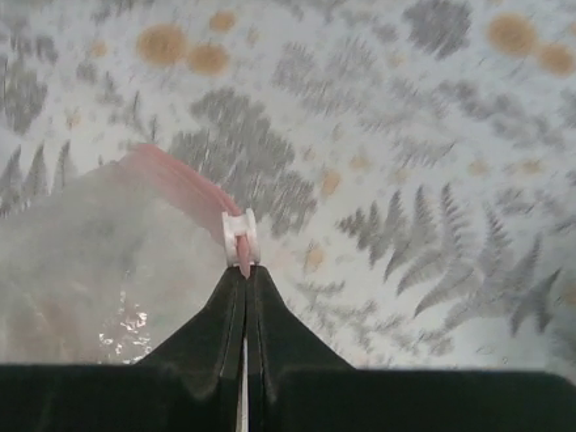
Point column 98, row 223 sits 34.5 centimetres from the camera.
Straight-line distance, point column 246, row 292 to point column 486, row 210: 30.5 centimetres.
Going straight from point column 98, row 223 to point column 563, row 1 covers 42.1 centimetres.
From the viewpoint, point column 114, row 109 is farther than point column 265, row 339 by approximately 30.2 centimetres.
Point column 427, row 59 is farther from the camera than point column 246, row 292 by 30.2 centimetres.
